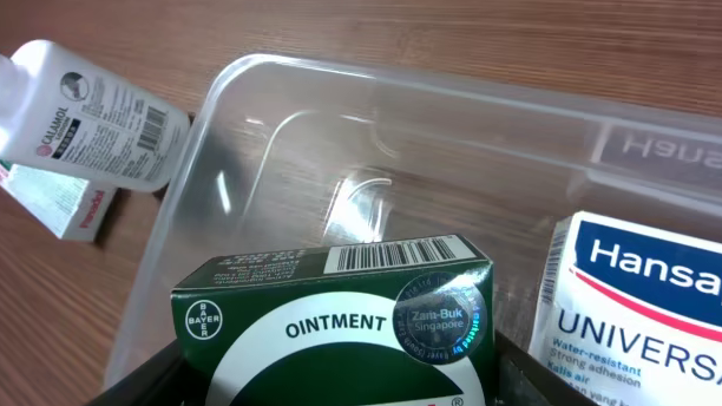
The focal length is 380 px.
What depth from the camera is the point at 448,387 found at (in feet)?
0.25

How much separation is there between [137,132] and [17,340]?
0.21 metres

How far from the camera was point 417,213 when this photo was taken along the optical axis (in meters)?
0.20

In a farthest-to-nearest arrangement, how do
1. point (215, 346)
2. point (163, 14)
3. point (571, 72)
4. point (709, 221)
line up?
1. point (163, 14)
2. point (571, 72)
3. point (709, 221)
4. point (215, 346)

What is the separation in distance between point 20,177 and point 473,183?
31.8 cm

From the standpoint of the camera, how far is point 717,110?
0.544 feet

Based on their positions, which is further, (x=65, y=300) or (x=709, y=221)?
(x=65, y=300)

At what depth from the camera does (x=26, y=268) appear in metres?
0.30

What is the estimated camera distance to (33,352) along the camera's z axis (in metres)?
0.28

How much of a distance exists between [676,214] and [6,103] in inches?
11.62

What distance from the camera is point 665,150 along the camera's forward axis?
0.10 metres

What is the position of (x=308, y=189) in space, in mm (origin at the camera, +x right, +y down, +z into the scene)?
(-31, -8, 226)

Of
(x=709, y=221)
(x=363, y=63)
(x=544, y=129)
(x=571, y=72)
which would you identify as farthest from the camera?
(x=363, y=63)

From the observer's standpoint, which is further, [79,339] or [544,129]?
[79,339]

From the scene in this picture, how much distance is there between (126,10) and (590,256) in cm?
37.2

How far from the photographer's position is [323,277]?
77 millimetres

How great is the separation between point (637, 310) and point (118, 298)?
29.2cm

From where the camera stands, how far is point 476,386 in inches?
3.07

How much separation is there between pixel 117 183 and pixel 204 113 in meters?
0.14

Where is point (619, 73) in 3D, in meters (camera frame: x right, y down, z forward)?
(0.122, -0.061, 0.180)

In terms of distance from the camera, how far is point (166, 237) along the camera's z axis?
129 mm

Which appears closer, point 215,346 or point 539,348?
point 215,346

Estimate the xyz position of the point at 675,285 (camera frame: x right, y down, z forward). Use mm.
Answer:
(99, 26, 122)
